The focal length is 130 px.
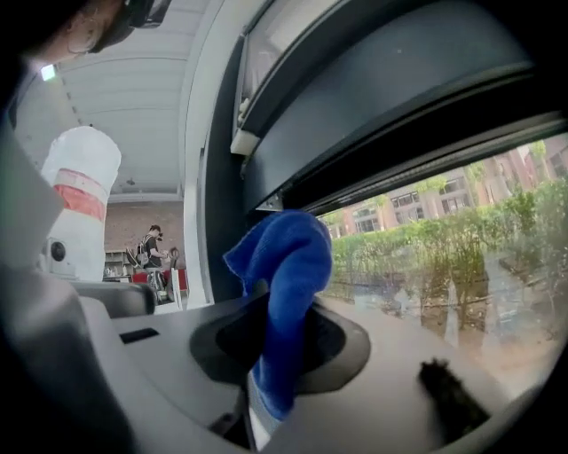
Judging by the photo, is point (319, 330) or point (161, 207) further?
point (161, 207)

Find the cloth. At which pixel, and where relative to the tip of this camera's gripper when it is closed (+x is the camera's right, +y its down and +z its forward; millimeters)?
(289, 301), offset (9, -12, -36)

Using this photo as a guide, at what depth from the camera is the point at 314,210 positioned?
0.160 metres

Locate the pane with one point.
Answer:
(443, 265)

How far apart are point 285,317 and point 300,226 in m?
0.056

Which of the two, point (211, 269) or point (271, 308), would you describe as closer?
point (271, 308)

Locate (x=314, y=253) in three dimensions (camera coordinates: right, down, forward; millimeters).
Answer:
(18, 15, 81)

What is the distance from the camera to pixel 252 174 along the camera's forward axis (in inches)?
4.94

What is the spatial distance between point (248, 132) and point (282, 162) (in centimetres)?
6.3

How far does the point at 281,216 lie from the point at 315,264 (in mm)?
38

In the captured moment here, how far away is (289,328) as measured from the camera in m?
0.070

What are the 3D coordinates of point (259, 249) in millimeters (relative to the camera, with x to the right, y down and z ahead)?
(-17, 14, 86)

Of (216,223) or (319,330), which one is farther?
(216,223)

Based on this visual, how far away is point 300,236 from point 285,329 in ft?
0.192

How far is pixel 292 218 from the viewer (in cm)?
8.9

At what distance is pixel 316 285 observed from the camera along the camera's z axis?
77mm

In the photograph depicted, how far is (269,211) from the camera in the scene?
0.504ft

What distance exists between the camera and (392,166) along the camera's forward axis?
7.5 centimetres

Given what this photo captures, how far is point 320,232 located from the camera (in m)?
0.086
